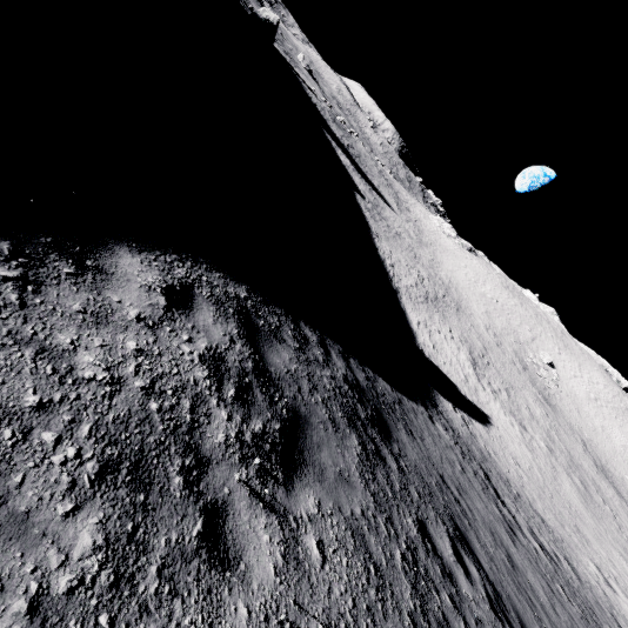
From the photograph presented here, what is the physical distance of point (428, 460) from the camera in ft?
31.0

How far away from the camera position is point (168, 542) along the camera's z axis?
7.47 feet

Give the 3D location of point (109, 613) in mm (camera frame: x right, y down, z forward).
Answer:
(-941, 1387, 1847)

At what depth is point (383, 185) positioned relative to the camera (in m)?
76.3

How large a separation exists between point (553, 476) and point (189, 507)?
36.4m

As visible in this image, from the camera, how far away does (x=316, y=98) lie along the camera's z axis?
7211 centimetres

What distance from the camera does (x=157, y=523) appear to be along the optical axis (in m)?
2.29

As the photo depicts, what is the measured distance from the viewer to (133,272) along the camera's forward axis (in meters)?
3.67

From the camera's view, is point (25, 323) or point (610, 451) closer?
point (25, 323)

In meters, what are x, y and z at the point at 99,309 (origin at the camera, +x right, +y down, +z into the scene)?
(-1.65, -0.04, 2.99)

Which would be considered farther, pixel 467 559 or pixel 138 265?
pixel 467 559

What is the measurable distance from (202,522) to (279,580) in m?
0.72

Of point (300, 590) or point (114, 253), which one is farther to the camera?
point (114, 253)

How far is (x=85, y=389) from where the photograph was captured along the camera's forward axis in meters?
2.45

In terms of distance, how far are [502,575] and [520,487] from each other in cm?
1840

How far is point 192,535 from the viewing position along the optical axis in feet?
7.95

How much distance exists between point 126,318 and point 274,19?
3222 inches

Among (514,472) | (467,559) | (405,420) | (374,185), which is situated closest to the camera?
(467,559)

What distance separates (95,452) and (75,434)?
150 mm

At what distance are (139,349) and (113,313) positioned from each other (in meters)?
0.37

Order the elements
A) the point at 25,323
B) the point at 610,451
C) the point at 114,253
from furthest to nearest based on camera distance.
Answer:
the point at 610,451 → the point at 114,253 → the point at 25,323

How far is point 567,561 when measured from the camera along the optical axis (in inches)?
682

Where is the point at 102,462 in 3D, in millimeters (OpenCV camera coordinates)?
(-1204, 850, 2254)
